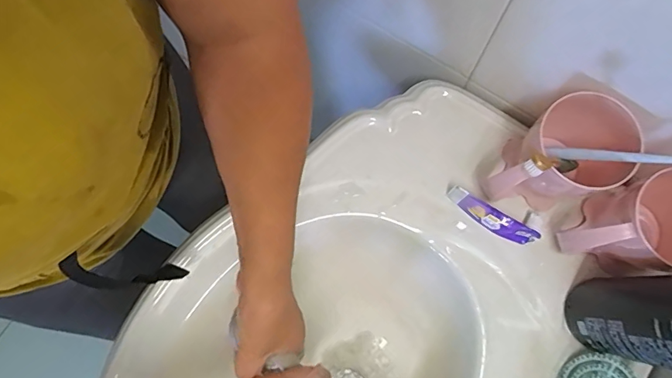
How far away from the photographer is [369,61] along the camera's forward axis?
651 millimetres

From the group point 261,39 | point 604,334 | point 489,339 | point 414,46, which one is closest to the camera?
point 261,39

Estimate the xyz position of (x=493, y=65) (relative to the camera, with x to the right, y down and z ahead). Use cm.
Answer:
(17.3, -13.6, 51.4)

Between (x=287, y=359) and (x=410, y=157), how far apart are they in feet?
0.849

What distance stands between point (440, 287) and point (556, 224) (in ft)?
0.484

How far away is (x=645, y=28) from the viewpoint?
0.365m

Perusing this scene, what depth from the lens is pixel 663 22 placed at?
350mm

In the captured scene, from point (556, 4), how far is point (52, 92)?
0.385 metres

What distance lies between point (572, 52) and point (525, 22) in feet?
0.165

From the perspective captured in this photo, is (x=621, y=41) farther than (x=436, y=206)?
No

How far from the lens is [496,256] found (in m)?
0.512

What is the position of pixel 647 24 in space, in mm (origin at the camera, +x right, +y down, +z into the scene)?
(242, -128, 362)

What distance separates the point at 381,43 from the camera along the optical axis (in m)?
0.615

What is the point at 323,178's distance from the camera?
0.526 meters

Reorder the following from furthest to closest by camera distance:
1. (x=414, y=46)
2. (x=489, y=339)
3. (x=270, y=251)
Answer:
(x=414, y=46) → (x=489, y=339) → (x=270, y=251)

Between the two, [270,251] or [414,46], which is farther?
[414,46]

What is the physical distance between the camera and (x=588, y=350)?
1.577 ft

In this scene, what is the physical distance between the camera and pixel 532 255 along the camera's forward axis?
507 millimetres

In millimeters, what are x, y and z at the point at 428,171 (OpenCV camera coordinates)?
(106, -20, 536)

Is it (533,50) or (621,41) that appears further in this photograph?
(533,50)

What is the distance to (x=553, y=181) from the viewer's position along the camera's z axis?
0.472 m

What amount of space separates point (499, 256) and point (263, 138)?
1.044ft

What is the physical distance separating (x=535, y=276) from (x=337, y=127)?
27.3 cm
